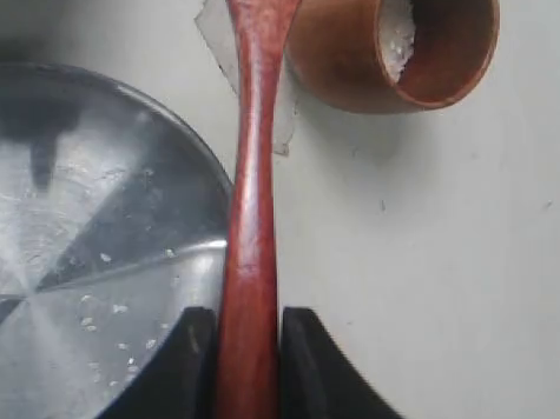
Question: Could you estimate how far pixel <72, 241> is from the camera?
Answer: Estimated at 25.8 cm.

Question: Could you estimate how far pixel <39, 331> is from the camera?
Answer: Estimated at 26.0 cm.

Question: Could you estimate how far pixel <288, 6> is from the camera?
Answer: Estimated at 12.6 cm.

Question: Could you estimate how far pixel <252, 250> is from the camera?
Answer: Estimated at 10.7 cm.

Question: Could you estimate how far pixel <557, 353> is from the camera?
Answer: Estimated at 45.3 cm.

